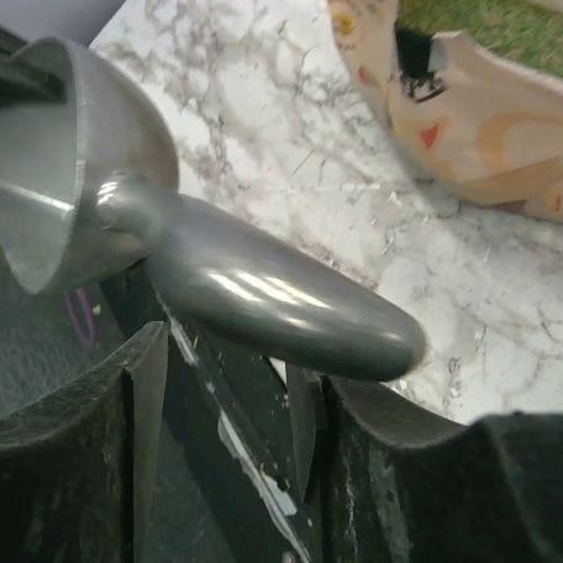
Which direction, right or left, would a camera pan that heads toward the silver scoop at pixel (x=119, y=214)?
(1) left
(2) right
1
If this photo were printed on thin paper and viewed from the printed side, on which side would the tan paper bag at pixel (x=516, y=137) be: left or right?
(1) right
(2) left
1
